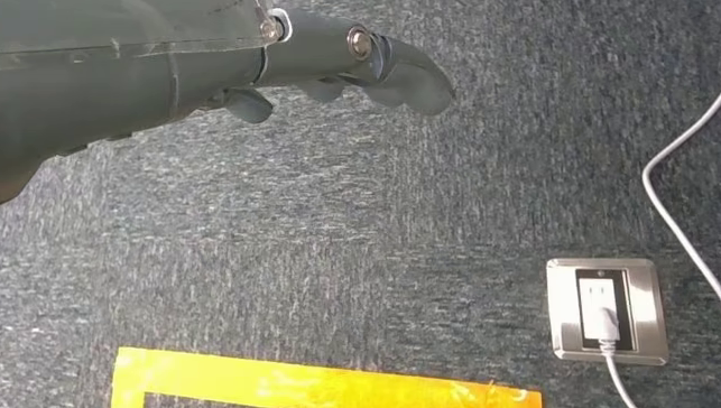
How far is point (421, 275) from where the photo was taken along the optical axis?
25.09 inches

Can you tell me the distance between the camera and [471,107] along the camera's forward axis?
2.198ft

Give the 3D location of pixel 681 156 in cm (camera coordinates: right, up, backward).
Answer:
(37.7, 5.7, -60.1)

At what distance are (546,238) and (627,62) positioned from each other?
0.25 meters

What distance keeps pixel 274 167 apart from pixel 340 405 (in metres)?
0.34

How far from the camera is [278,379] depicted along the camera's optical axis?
0.65 metres

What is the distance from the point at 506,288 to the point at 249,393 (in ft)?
1.19

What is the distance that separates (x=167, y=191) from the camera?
0.76 m

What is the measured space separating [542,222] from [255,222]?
1.274 feet

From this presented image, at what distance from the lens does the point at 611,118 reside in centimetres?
62.7

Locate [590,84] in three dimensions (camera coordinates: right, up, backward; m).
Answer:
(0.295, 0.155, -0.642)

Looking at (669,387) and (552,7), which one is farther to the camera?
(552,7)

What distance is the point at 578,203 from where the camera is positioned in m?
0.61

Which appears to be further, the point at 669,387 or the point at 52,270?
the point at 52,270

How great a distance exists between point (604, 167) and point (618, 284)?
0.459ft

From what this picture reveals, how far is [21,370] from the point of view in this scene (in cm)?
74.5

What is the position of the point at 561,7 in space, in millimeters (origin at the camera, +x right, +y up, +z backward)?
(275, 271, -673)

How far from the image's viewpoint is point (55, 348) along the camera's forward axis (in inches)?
29.14

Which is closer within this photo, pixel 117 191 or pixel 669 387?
pixel 669 387

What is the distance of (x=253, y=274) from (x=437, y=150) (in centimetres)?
31.1

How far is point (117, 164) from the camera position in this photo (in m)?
0.79
